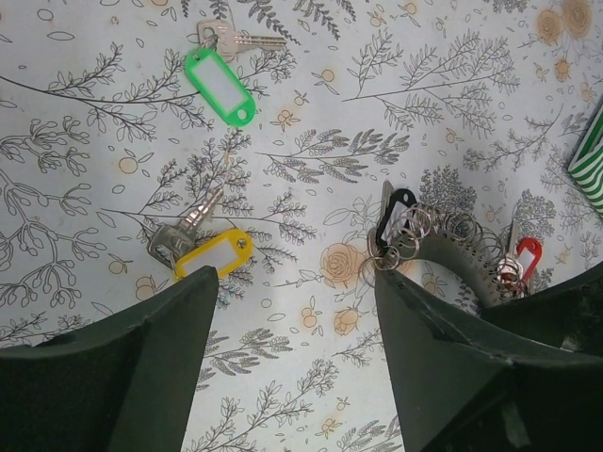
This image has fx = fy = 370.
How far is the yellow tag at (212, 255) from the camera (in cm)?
21.6
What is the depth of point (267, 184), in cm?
22.3
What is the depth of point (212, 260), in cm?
21.0
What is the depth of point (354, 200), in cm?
24.6
